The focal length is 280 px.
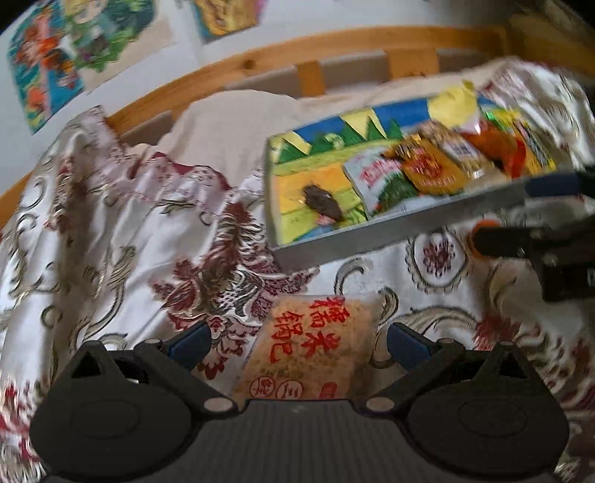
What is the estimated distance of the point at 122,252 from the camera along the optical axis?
0.805ft

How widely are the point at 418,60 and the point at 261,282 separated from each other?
0.546m

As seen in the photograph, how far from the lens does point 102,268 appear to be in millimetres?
281

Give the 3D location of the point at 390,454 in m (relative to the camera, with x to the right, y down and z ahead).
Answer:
(0.018, 0.039, 0.042)

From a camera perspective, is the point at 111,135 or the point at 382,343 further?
the point at 111,135

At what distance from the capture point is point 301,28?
426 millimetres

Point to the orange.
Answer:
(473, 243)

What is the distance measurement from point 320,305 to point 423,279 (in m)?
0.087

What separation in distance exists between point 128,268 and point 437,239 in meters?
0.284

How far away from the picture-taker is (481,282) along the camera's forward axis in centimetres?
16.7

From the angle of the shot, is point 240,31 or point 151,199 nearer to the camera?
point 151,199

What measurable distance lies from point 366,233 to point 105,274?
0.957 ft

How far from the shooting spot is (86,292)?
259mm

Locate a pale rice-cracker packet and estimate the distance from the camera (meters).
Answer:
(316, 345), 0.162 meters

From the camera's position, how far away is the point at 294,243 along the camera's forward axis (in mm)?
228

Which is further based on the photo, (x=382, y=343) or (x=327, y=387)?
(x=382, y=343)

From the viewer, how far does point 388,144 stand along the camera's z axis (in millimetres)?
335

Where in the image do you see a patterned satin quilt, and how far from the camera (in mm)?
(130, 222), 297 mm

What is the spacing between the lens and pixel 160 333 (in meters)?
0.178

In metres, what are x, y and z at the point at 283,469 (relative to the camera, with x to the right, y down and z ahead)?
(-0.003, 0.039, 0.040)
